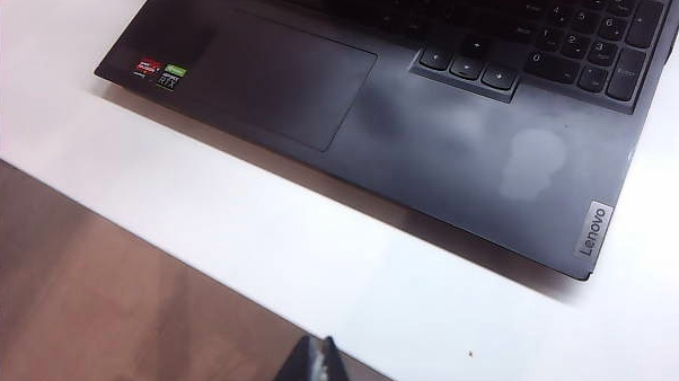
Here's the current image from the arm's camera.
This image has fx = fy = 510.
What is the distance between the camera and the keypad, in centimetres? Roughly is fine.
About 31 cm.
How far forward must the end effector still travel before its fingertips come level with the laptop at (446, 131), in centimetres? Roughly is fine.
About 20 cm.
Give the lateral move that would center the gripper on the laptop. [centimetres] Roughly is fine.
Right 5 cm.
So is the keypad left of the fingers, or right of them?
Right.
